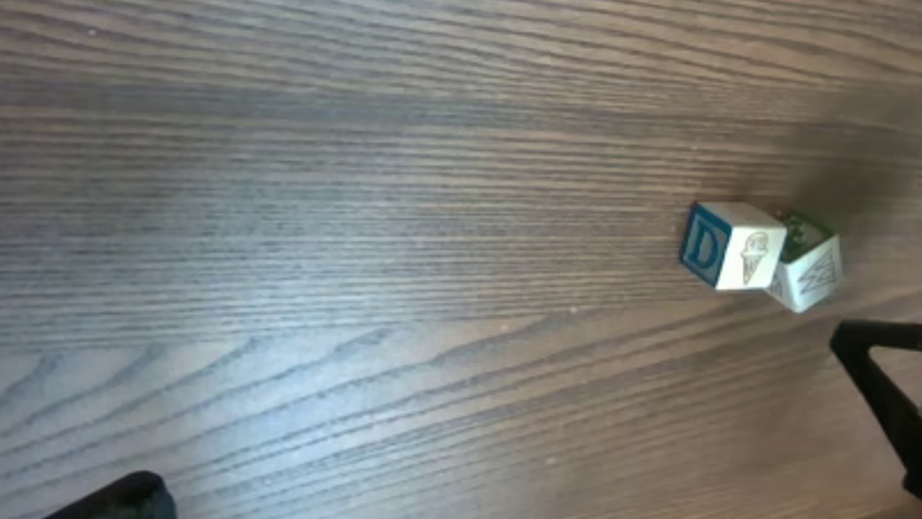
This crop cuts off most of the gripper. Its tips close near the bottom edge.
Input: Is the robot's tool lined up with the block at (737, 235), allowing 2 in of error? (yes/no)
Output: no
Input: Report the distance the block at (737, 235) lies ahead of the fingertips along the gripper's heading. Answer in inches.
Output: 8.2
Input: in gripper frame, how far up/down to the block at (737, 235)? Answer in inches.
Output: 2.2 down
